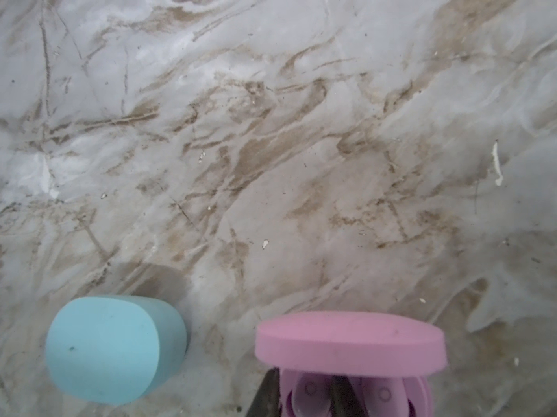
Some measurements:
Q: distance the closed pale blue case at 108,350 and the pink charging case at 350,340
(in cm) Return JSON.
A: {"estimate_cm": 10.6}
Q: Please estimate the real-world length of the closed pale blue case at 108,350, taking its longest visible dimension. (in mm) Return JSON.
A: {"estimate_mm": 61}
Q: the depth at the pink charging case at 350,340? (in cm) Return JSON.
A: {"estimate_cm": 6.8}
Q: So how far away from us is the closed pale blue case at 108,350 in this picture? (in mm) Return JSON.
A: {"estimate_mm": 112}
